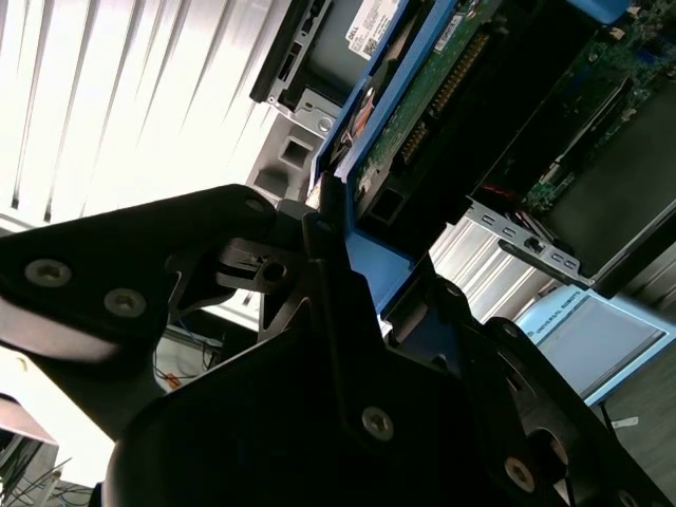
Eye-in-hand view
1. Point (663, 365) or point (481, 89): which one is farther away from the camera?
point (663, 365)
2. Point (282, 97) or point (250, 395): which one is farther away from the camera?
point (282, 97)
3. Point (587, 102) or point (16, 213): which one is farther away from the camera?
point (16, 213)
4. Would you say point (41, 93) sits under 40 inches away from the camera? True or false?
true
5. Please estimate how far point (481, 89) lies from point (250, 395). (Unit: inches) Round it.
about 4 inches
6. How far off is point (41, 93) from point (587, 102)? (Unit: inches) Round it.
about 22 inches
